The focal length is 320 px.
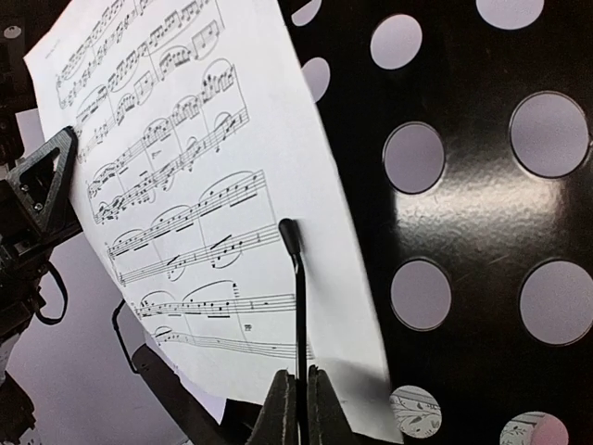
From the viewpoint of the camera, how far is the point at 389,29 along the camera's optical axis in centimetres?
9.4

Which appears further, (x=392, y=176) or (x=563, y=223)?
(x=392, y=176)

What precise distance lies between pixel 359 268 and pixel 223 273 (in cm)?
6.5

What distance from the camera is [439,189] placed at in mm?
85

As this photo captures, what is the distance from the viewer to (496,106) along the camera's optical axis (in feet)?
0.23

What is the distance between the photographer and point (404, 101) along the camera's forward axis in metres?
0.09

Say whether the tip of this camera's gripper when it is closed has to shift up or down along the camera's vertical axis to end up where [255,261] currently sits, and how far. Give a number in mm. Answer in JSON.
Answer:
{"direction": "up", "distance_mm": 36}

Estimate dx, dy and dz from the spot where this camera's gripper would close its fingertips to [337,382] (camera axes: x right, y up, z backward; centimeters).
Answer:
(1.4, -0.8, -1.4)

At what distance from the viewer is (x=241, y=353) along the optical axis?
0.476 ft

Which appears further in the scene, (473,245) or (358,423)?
(358,423)

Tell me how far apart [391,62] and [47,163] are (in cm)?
24.5

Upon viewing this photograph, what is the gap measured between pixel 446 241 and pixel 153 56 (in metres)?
0.15

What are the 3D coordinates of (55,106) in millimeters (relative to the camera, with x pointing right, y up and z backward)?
(-185, 87, -180)

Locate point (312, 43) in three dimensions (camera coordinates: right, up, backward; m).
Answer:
(0.006, 0.078, -0.124)

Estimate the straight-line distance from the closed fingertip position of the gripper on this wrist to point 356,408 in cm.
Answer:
2.9

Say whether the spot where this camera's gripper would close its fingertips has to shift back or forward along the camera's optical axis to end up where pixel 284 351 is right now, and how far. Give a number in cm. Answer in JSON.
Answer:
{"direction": "forward", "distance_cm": 3.1}

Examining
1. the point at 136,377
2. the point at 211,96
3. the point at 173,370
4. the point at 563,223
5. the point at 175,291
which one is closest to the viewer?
the point at 563,223

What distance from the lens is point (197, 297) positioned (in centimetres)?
15.2

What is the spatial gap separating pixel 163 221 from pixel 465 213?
13.7cm

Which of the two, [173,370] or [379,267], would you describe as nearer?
[379,267]

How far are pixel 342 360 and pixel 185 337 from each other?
108mm

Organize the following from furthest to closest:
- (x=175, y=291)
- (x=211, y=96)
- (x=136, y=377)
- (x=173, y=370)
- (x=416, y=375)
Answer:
(x=136, y=377), (x=173, y=370), (x=175, y=291), (x=211, y=96), (x=416, y=375)

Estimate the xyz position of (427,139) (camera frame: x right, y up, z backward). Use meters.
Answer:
(0.039, 0.024, -0.087)

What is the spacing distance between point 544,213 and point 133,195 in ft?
0.60

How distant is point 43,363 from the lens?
0.53m

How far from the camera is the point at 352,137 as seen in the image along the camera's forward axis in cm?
11.0

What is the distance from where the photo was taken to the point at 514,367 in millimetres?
66
